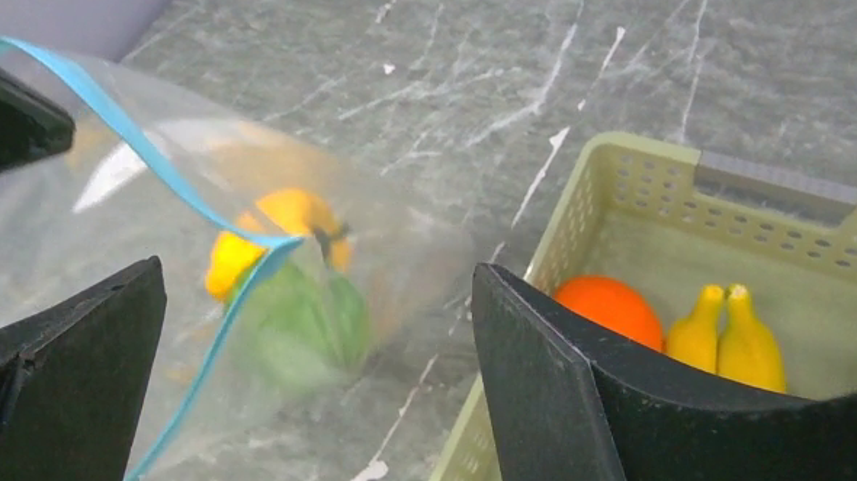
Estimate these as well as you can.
What sign is the basket at (679, 217)'s horizontal offset from centre if rightward counts as positive, negative or positive?
A. positive
B. negative
A.
With sorted(objs, key=lambda o: o.x), would the orange ball appear after or before a detection at the image's centre column?
A. after
B. before
A.
